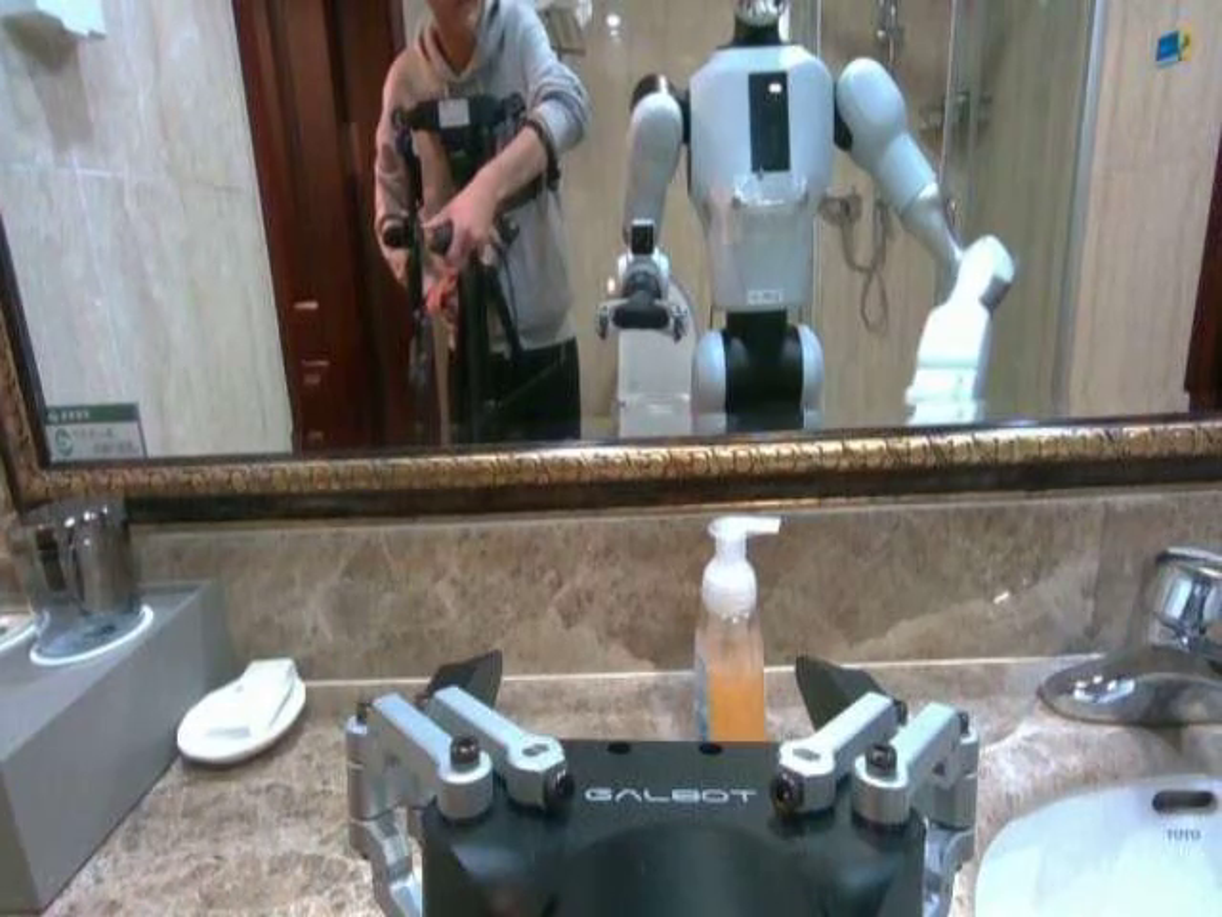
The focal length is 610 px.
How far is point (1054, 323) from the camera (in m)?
1.817
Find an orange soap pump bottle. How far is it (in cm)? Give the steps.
Pixel: (730, 660)
Edges: (698, 626), (759, 630)
Apparent size = √((759 − 698)² + (630 − 626)²) = 61 px
Real size ≈ 3.9 cm
Depth = focal length × real size ÷ apparent size = 610 × 3.9 ÷ 61 = 39.0 cm
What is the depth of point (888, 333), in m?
2.158
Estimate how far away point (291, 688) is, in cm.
46.8
